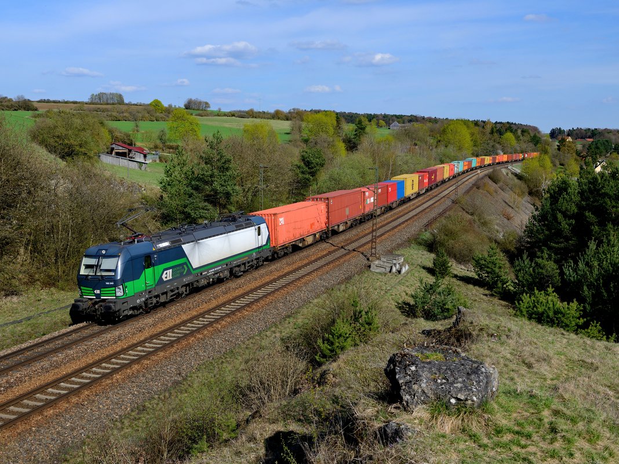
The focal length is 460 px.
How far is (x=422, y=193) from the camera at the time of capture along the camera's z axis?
65.1 meters

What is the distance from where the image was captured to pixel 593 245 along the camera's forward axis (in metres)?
28.5

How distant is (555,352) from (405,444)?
9.07 meters

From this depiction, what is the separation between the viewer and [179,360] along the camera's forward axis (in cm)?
1575

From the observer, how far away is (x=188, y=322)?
19076 mm

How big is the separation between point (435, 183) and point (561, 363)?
62.0 m

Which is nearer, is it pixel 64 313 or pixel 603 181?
pixel 64 313

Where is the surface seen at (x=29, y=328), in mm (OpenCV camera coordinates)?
(-11931, 4097, 19500)

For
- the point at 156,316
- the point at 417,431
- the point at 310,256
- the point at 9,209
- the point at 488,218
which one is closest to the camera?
the point at 417,431

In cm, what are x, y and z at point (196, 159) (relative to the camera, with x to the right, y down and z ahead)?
(-1264, -809, 5106)

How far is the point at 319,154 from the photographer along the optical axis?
60.5 meters

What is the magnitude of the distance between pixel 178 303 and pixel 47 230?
10.4 m

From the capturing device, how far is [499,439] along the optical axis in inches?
306

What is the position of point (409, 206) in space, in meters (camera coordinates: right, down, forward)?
(11.87, -3.03, 54.22)

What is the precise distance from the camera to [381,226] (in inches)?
1644

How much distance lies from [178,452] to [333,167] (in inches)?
2204

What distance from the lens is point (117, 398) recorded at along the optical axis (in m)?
13.3

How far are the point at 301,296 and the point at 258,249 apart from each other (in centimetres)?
590

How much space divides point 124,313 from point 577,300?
75.5ft

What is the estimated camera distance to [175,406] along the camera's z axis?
1274 cm

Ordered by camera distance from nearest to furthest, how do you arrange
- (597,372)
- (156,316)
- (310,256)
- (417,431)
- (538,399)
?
(417,431) < (538,399) < (597,372) < (156,316) < (310,256)

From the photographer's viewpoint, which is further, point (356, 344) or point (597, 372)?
point (356, 344)
